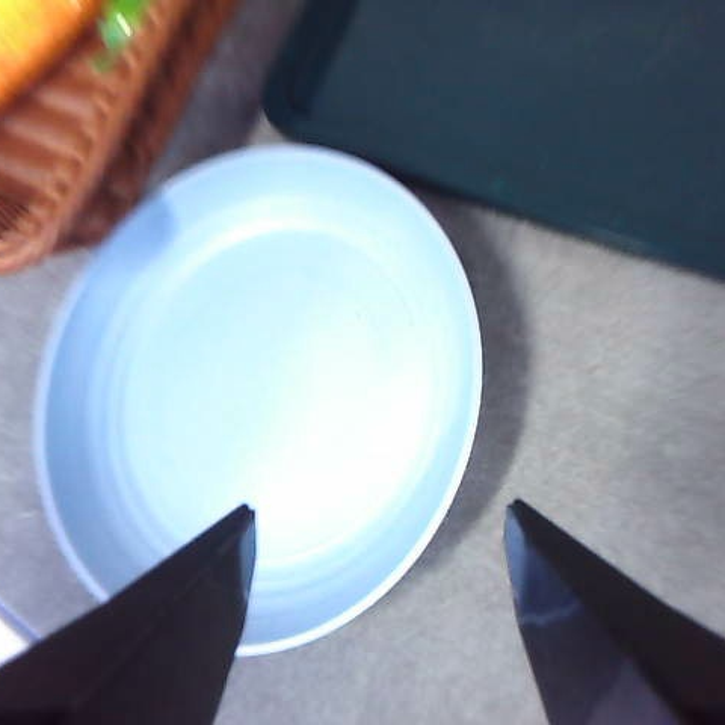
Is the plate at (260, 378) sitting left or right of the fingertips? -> left
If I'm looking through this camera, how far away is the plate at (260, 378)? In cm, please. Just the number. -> 29.2
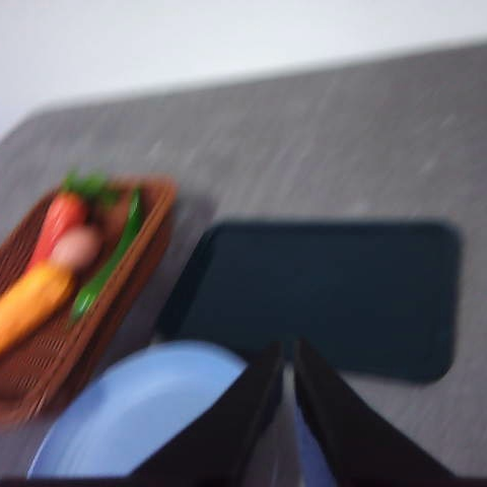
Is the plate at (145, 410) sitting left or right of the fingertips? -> left
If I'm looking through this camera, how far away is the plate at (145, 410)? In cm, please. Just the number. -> 38.8
